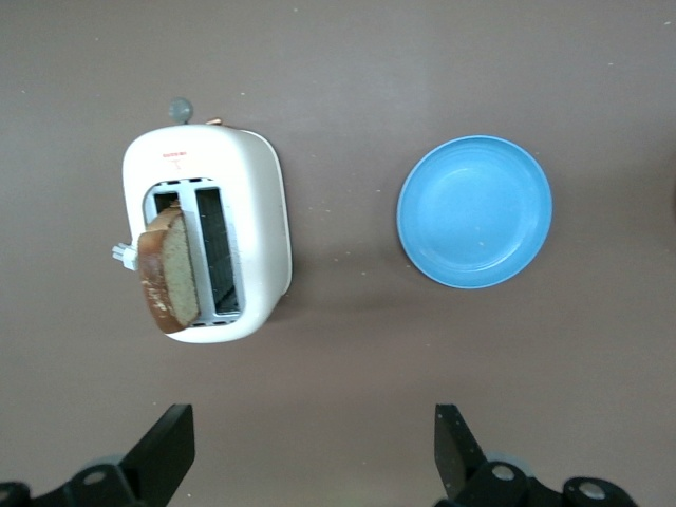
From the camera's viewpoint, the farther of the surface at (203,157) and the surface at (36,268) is the surface at (36,268).
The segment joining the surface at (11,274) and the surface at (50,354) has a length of 13.1 cm.
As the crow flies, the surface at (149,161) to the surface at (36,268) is 34.3 cm.
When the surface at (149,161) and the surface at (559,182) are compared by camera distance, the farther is the surface at (559,182).
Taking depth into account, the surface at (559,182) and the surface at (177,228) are 47.5 cm apart.
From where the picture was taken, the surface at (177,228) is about 39.0 cm away.
